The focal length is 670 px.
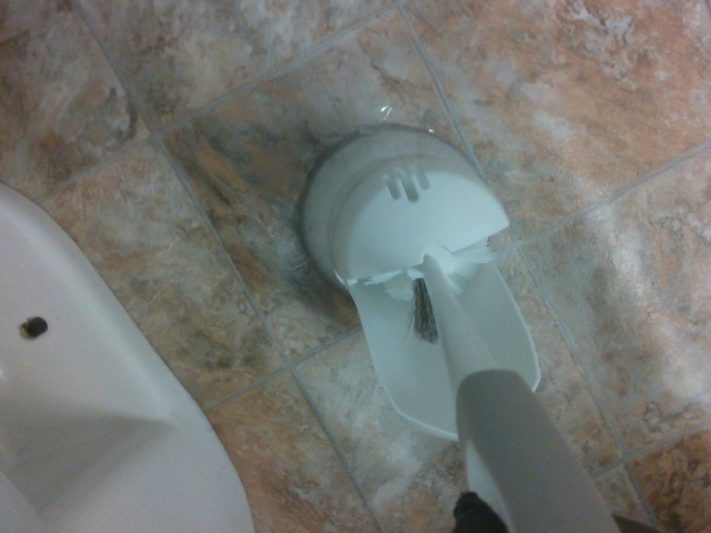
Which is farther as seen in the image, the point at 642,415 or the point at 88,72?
the point at 642,415

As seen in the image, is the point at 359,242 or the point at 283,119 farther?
the point at 283,119

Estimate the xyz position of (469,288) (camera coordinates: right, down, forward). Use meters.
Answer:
(0.071, 0.018, 0.422)

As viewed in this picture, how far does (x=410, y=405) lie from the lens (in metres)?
0.366

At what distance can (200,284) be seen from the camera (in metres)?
0.501

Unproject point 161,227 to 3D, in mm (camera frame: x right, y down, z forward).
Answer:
(-142, -24, 493)

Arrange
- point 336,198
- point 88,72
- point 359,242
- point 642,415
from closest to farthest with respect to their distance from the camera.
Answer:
point 359,242
point 336,198
point 88,72
point 642,415

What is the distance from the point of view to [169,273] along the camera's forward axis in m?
0.498

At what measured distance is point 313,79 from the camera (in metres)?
0.478

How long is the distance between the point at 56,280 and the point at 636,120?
1.403ft

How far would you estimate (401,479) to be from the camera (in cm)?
53.3

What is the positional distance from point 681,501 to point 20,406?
1.681 feet

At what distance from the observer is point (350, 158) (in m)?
0.453

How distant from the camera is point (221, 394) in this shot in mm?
515

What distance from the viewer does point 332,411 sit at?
20.49 inches

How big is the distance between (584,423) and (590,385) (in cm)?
3.1

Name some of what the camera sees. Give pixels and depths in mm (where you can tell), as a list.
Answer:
- brush handle (500,422)
- holder (388,210): 326 mm

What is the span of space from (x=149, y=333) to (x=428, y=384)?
0.236 metres
